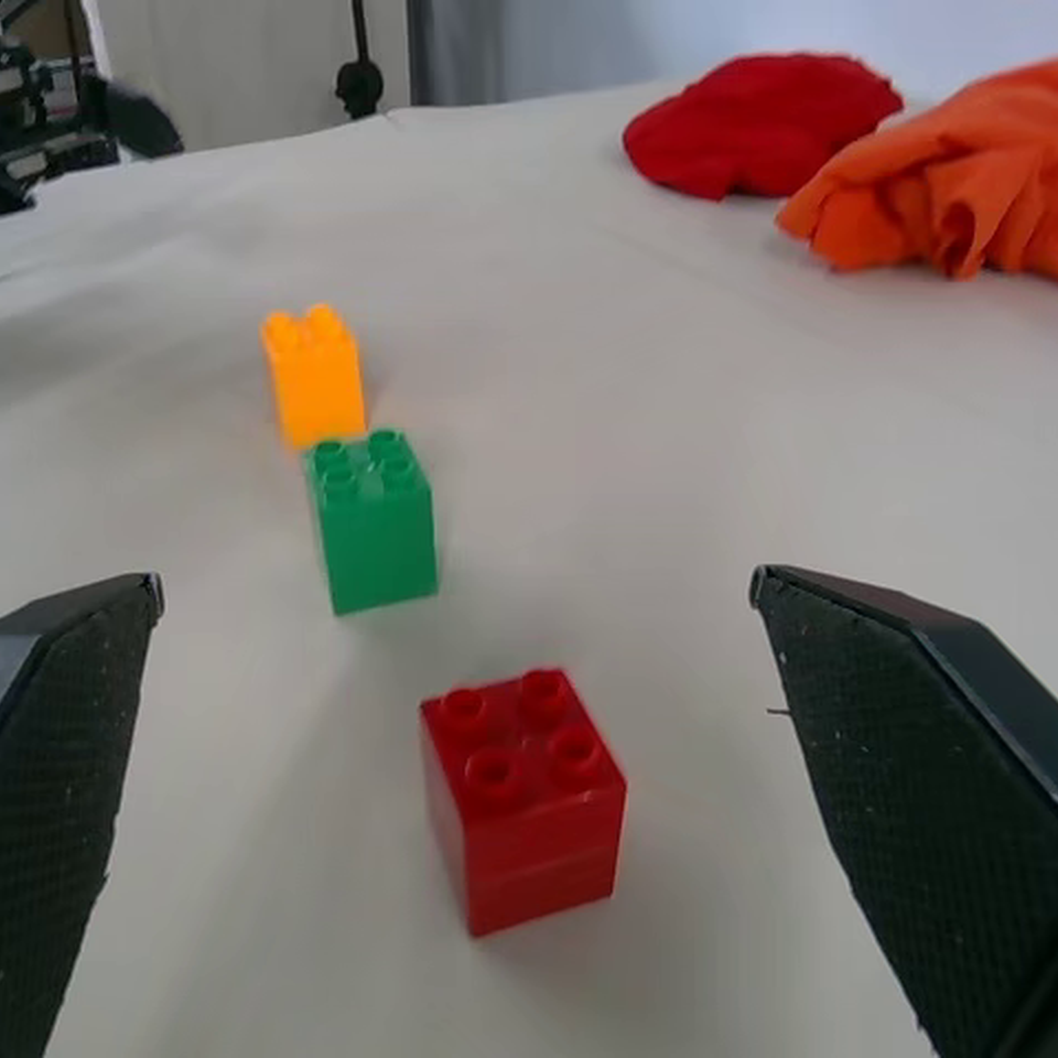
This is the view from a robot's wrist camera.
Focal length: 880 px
To stretch a string straight from the camera to one object, which needs the shorter string, the red cube at (525, 783) or the green cube at (369, 486)? Format: JSON
=> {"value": "the red cube"}
Someone says the green cube at (369, 486) is farther from the camera than the red cube at (525, 783). Are they right? Format: JSON
=> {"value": "yes"}
